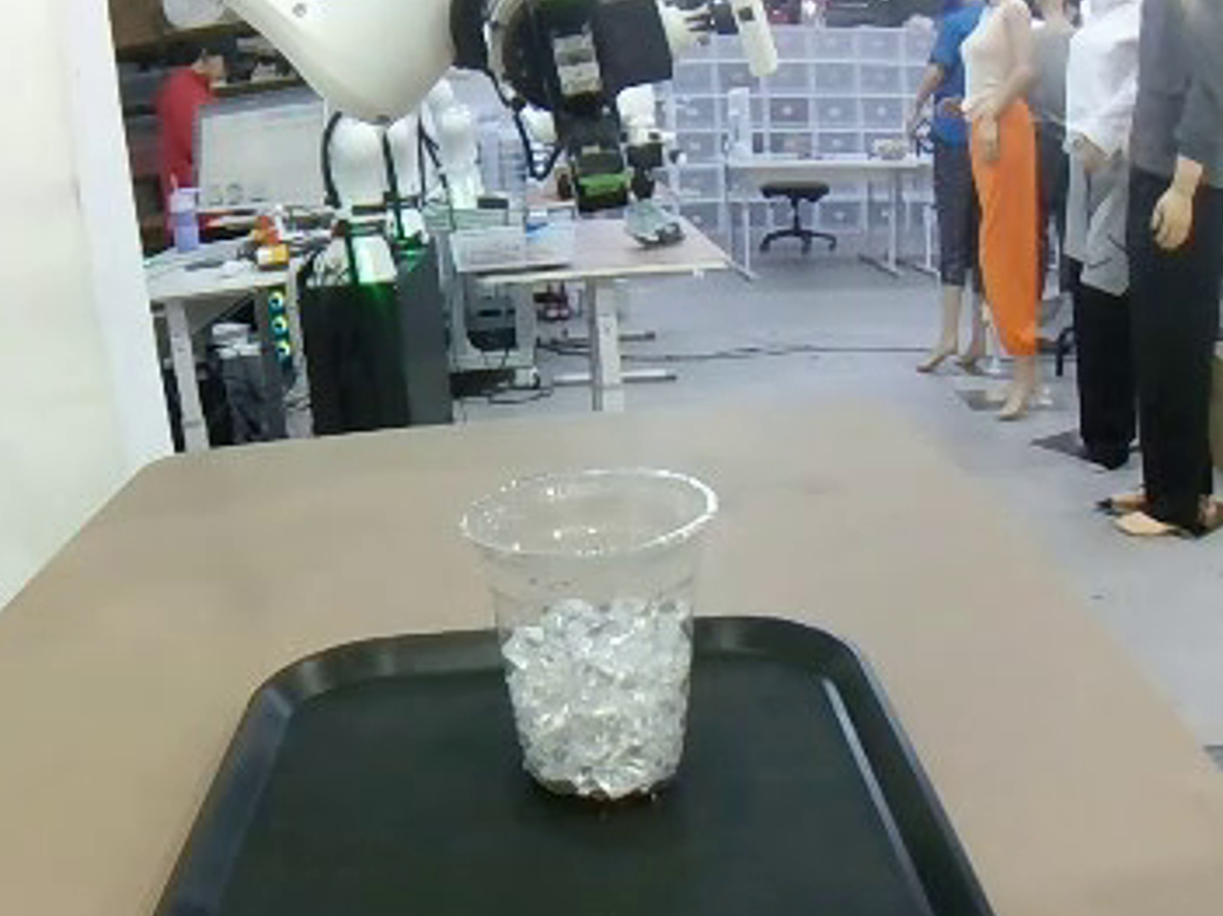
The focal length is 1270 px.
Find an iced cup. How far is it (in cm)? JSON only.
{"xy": [587, 639], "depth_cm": 41.2}
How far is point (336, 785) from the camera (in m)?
0.480
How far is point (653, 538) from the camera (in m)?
0.438
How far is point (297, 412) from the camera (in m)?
3.710
